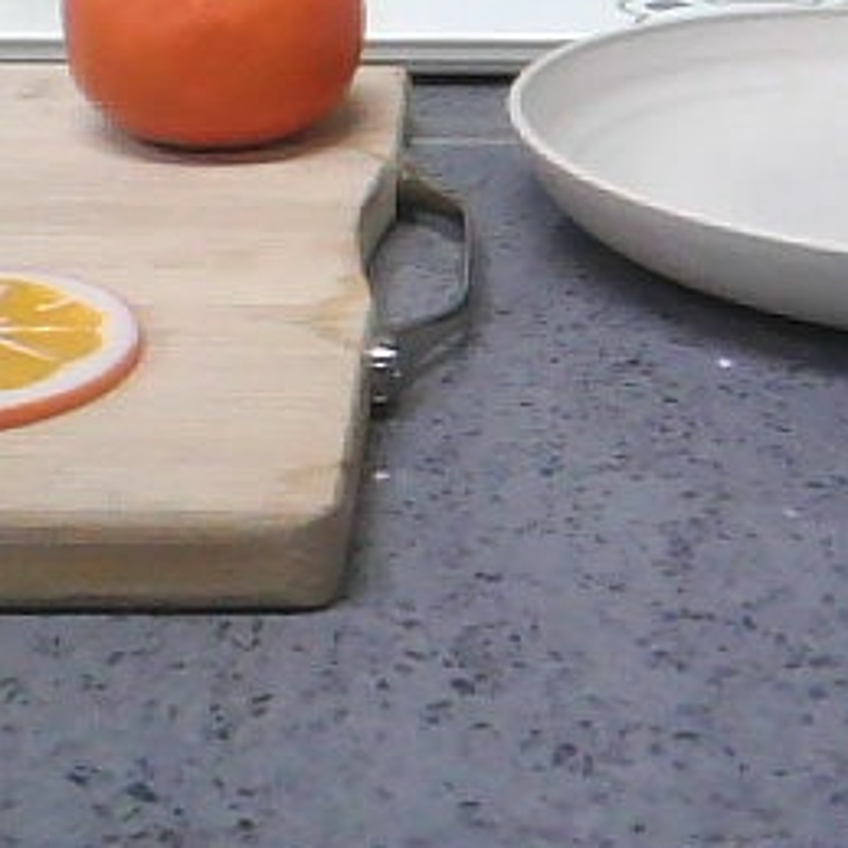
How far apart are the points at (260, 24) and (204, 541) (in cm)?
16.0
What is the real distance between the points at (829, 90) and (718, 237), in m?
0.169
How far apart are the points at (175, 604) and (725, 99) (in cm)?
26.3
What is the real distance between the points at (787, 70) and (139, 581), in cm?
28.4
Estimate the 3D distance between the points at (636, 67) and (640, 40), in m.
0.008
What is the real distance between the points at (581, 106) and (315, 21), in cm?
8.7
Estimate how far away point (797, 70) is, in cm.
45.6
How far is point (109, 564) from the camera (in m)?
0.232
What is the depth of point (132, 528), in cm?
23.0
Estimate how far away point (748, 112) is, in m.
0.445
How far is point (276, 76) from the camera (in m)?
0.362
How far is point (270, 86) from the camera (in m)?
0.363
